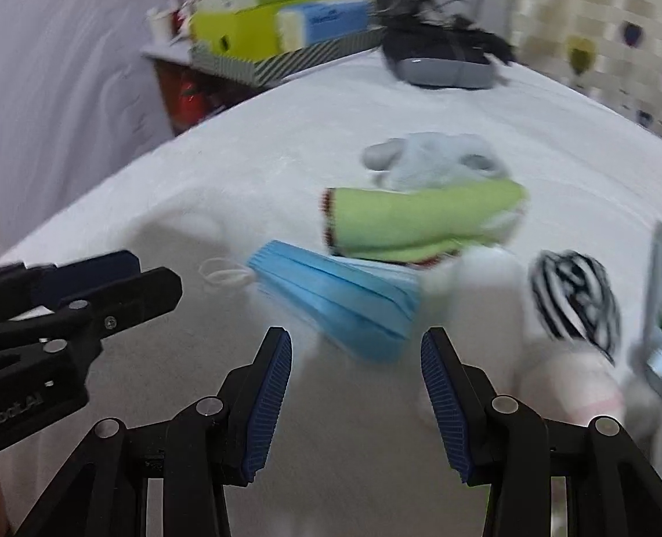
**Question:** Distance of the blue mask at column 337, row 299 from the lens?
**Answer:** About 15.4 centimeters.

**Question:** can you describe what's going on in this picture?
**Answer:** black gripper jaws with ridged blue pads are reaching over a white surface, and part of another black gripper shows at the left. in front of them are a blue face mask and some folded or rolled cloth items, including a green one and a black and white striped one. farther back there are some boxes and a dark bag-like item near a patterned curtain.

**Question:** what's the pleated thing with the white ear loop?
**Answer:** a disposable face mask

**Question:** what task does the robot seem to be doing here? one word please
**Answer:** sorting

